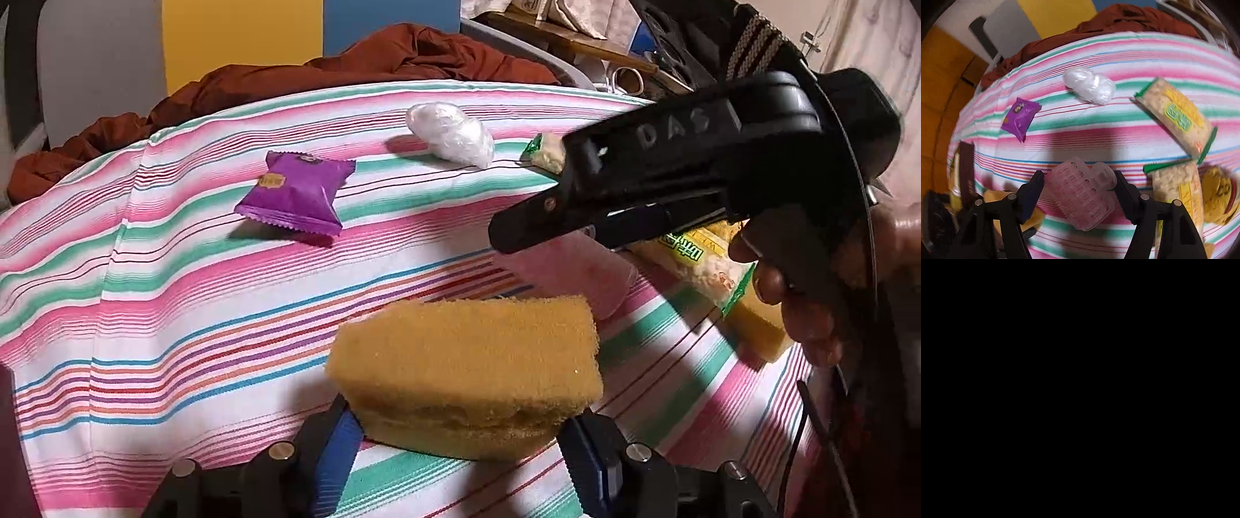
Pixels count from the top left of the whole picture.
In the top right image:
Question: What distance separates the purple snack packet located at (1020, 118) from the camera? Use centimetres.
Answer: 17.2 centimetres

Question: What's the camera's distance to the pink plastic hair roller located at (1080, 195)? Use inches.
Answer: 3.9 inches

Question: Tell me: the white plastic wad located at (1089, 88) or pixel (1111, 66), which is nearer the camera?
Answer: The white plastic wad located at (1089, 88)

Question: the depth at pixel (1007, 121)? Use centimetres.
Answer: 17.4 centimetres

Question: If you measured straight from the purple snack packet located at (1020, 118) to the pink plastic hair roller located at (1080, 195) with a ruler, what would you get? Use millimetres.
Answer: 140 millimetres

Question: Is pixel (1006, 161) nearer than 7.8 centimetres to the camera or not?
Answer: No

